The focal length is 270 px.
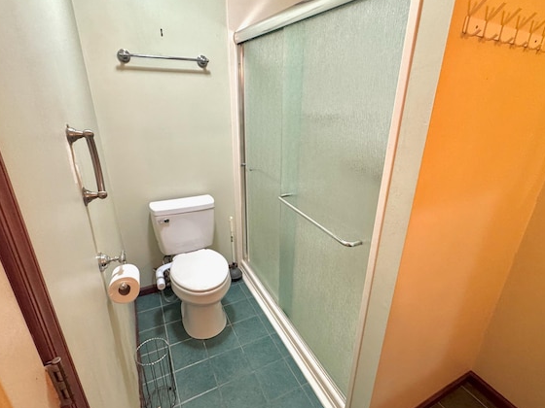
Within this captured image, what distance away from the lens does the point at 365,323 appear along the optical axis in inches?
38.8

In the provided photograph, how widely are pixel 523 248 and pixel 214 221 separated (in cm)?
179

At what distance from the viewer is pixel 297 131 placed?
52.5 inches

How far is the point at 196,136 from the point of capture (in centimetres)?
186

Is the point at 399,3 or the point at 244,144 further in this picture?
the point at 244,144

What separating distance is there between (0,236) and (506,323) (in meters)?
1.75

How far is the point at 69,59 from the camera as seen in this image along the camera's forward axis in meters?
1.02

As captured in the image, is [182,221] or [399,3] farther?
[182,221]

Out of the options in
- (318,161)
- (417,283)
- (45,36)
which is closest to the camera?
(45,36)

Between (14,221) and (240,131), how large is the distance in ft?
5.44

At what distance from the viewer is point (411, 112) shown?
0.68 meters

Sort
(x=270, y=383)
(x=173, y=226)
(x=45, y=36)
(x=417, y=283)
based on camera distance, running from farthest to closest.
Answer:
(x=173, y=226) → (x=270, y=383) → (x=417, y=283) → (x=45, y=36)

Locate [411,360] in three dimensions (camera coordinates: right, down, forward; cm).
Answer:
(55, 63, 106)

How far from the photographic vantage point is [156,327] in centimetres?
181

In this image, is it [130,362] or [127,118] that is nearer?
[130,362]

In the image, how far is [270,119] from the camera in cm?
159

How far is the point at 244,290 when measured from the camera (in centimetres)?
215

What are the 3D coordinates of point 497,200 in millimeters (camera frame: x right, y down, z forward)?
(806, -12, 939)

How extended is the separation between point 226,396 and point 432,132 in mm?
1502

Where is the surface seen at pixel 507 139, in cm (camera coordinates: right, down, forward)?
(73, -20, 82)

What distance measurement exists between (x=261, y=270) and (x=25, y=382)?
172 centimetres

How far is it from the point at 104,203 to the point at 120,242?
1.77ft

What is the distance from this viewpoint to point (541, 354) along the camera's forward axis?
111cm
